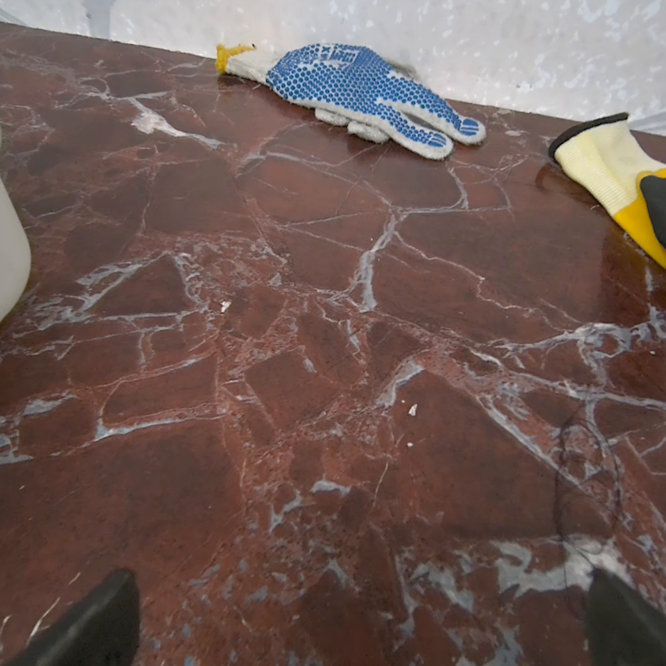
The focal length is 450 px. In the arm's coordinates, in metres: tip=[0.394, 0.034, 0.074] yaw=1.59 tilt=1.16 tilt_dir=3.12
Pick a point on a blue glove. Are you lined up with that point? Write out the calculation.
Blue glove: at (335, 79)
Spot straight below the gripper: (342, 639)
Error right in the picture ≈ -0.016 m
Error up in the picture ≈ 0.325 m
Picture right, in the arm's axes = (cos(yaw), sin(yaw)) = (cos(1.59), sin(1.59)) = (-0.019, 1.000)
Picture up, in the arm's axes = (-sin(yaw), cos(yaw)) = (-1.000, -0.019)
Move = error right × picture right + error up × picture up = -0.016 × (-0.019, 1.000) + 0.325 × (-1.000, -0.019) = (-0.325, -0.022) m
Goal = tip + move = (0.394, 0.034) + (-0.325, -0.022) = (0.069, 0.012) m
Length of the move = √((-0.325)² + (-0.022)²) = 0.326 m
Lined up (within 0.02 m)? 0.326 ≥ 0.02, so no
